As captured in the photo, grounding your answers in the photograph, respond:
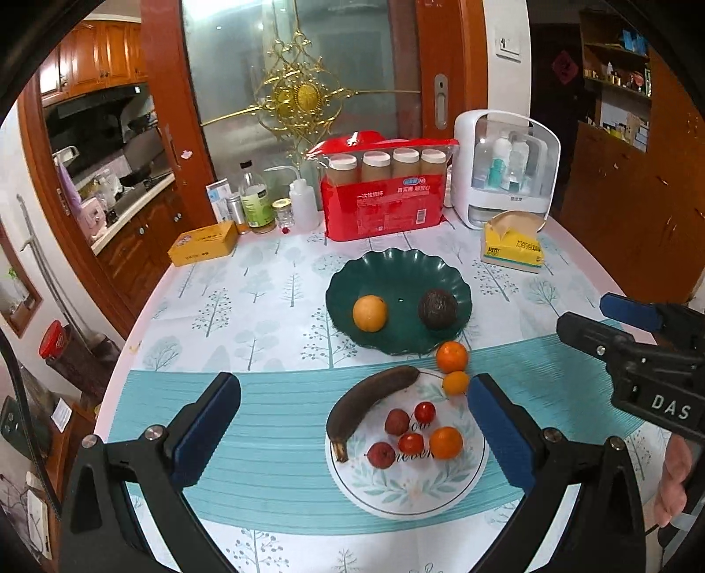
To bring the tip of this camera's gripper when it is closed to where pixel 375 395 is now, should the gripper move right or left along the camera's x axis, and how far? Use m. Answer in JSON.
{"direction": "right", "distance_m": 0.030}

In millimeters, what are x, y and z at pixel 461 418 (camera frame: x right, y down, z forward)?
(141, 153, 302)

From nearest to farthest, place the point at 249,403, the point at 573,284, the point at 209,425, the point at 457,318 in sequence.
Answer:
the point at 209,425, the point at 249,403, the point at 457,318, the point at 573,284

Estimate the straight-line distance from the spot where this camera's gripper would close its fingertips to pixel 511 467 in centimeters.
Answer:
8.7

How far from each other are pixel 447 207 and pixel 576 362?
1.738 ft

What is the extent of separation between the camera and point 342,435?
287 mm

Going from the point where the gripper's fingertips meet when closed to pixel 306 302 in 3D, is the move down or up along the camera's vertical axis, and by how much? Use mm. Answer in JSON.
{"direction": "up", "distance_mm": 28}

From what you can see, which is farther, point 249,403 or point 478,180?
point 478,180

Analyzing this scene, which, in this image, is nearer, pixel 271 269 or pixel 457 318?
pixel 457 318

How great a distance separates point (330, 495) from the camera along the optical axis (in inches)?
9.82

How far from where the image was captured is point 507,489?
221mm

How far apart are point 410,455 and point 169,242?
189.8 cm

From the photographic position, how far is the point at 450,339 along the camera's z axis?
36.6 cm

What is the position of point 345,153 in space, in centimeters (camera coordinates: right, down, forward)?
(-1.1, -28.0, 47.1)

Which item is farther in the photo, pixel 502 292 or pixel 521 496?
pixel 502 292

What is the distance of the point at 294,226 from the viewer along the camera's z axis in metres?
0.679

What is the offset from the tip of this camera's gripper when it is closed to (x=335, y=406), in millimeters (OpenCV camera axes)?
(-18, 93, 174)

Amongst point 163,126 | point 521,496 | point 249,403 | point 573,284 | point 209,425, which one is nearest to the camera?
point 209,425

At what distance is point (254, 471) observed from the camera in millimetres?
271

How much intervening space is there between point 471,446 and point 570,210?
2392mm

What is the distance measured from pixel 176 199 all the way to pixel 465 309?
6.688 ft

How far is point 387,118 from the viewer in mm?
615

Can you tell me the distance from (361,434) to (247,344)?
0.234 meters

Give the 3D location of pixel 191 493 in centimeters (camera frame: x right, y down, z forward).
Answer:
(-20.9, 25.6, 24.0)

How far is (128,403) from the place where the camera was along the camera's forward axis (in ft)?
1.092

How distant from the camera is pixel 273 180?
62.4cm

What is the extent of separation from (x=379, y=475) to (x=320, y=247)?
1.551 feet
